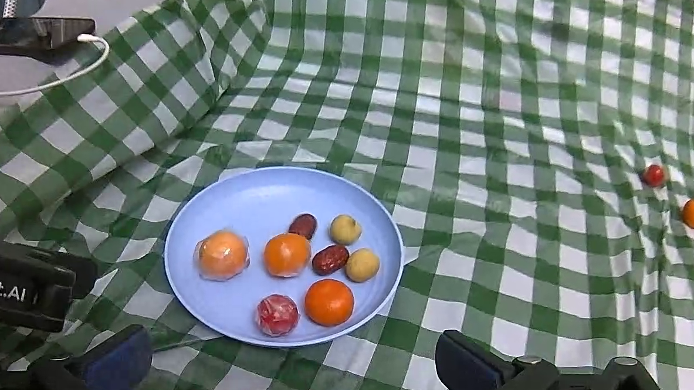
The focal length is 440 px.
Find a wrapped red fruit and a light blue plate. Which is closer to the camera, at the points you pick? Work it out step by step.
Wrapped red fruit: pixel (278, 315), depth ≈ 31.2 cm
Light blue plate: pixel (234, 205), depth ≈ 41.6 cm
Compare the depths: 31.2 < 41.6
Closer to the camera: wrapped red fruit
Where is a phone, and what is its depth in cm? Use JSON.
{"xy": [29, 35], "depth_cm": 37.1}
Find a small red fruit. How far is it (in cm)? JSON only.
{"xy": [654, 174], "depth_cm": 44.3}
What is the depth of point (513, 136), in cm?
51.6
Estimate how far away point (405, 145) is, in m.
0.508
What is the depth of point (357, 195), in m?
0.414
